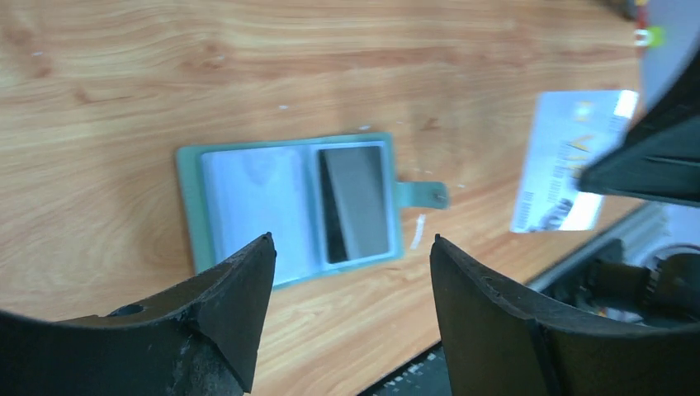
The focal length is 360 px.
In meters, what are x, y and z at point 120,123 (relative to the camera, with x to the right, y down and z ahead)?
(-0.136, -0.045, 0.203)

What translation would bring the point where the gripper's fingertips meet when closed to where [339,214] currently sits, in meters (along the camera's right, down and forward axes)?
(-0.011, -0.008, 0.121)

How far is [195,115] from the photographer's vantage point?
0.224 meters

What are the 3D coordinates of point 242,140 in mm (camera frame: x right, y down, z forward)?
(-77, -41, 241)

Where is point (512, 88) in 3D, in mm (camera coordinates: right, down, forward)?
(176, -128, 401)

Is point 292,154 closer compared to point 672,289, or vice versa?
point 292,154

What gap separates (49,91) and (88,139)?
2.9 cm

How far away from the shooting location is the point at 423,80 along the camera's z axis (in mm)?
328

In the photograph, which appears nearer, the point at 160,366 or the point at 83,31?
the point at 160,366

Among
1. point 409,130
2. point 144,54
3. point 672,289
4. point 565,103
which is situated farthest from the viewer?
point 672,289

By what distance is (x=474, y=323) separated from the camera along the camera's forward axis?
96mm

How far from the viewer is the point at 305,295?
0.878 feet

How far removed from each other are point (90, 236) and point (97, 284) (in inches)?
1.08

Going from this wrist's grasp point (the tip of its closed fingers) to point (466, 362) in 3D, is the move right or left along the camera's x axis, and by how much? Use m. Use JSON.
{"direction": "right", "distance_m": 0.033}

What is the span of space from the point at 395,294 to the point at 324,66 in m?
0.200

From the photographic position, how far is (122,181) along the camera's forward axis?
204mm

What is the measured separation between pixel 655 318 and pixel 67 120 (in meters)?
0.584

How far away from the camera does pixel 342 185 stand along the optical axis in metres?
0.271

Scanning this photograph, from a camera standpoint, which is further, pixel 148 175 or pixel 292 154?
pixel 292 154

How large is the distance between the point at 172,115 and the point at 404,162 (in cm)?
18.5

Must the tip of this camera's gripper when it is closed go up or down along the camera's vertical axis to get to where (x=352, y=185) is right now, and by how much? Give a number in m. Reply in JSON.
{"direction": "up", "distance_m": 0.030}

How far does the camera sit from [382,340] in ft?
1.010

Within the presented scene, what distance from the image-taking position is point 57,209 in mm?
189

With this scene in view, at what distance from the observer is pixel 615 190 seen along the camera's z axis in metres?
0.206

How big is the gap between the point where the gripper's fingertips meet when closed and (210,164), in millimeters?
120

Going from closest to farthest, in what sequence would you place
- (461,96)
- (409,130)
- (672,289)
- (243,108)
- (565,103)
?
(565,103) < (243,108) < (409,130) < (461,96) < (672,289)

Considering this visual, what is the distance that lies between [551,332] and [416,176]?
270mm
